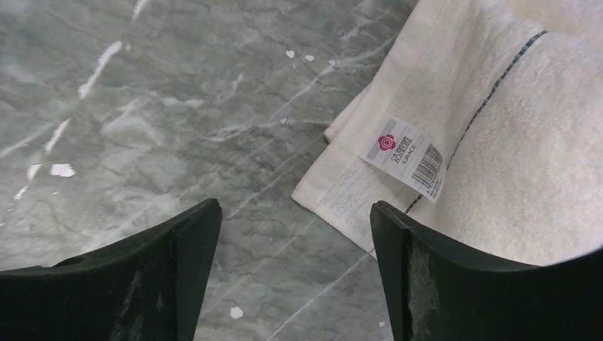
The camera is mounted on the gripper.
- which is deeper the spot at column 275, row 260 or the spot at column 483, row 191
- The spot at column 275, row 260.
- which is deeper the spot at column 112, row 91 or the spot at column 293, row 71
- The spot at column 293, row 71.
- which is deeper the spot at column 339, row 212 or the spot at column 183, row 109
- The spot at column 339, row 212.
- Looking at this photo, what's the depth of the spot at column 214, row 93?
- Looks like 154 millimeters.
